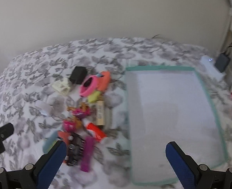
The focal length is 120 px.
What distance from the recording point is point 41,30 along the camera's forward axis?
1.732 ft

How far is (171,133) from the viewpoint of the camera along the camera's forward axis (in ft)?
0.772

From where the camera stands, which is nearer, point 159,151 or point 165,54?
point 159,151

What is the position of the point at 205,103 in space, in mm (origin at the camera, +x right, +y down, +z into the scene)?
(252, 17, 269)

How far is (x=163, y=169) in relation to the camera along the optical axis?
191 millimetres

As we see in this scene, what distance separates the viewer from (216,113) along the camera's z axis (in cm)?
22.0

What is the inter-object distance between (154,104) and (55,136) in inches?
9.67

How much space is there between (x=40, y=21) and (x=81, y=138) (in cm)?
67.5

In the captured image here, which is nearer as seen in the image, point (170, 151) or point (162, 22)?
point (170, 151)

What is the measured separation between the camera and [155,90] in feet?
1.019

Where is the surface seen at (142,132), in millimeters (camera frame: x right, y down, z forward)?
(59, 81, 247)

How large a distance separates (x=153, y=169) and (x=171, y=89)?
0.692 ft

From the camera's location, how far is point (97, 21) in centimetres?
49.0

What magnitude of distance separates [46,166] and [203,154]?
0.293 m

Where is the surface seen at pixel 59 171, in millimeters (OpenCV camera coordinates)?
(-128, 169, 206)

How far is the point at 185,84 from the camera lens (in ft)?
1.028

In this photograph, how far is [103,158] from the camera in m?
0.222

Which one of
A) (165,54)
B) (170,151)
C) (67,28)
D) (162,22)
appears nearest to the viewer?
(170,151)

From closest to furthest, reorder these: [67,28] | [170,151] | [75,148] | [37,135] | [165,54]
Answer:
[170,151]
[75,148]
[37,135]
[165,54]
[67,28]

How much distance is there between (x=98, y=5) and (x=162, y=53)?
0.352 metres

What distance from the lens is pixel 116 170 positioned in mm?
204

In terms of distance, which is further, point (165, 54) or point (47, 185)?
point (165, 54)

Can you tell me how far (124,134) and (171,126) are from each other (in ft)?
0.359
